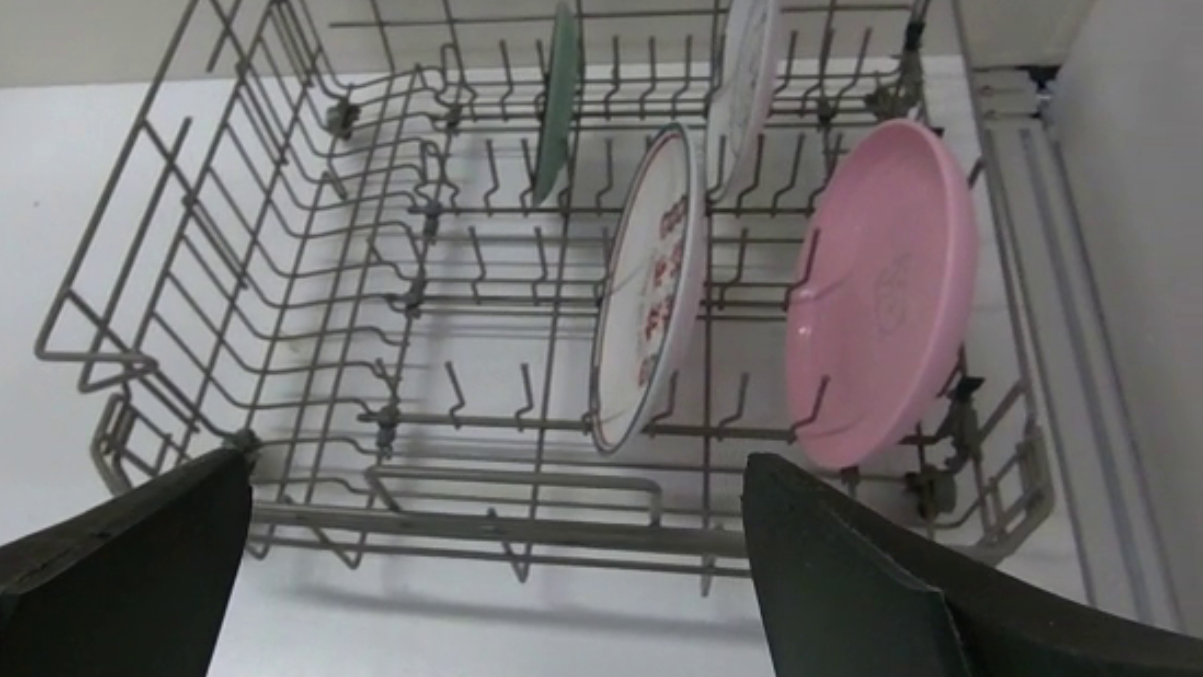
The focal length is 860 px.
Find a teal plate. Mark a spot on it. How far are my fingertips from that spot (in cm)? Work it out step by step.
Where the fingertips would meet: pixel (491, 470), depth ≈ 14.9 cm
Teal plate: pixel (562, 82), depth ≈ 59.3 cm
Forward = object depth - fingertip depth = 59.3 - 14.9 = 44.4 cm
Right of the fingertips ≈ 3.1 cm
Down from the fingertips ≈ -21.0 cm
Distance = √(forward² + right² + down²) = √(44.4² + 3.1² + (-21.0)²) = 49.2 cm
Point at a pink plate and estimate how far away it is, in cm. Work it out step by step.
Position in the image: (888, 261)
Edges: (839, 468), (924, 128)
Size in the image = √((924 - 839)² + (468 - 128)²) = 350 px
Actual size ≈ 18.6 cm
Depth = focal length × actual size / size in the image = 860 × 18.6 / 350 = 45.7 cm
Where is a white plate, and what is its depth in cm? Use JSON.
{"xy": [654, 272], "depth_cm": 55.4}
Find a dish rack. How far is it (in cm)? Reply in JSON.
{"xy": [318, 279], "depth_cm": 71.3}
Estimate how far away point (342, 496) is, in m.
0.593
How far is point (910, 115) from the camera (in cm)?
64.5
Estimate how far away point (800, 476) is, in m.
0.125
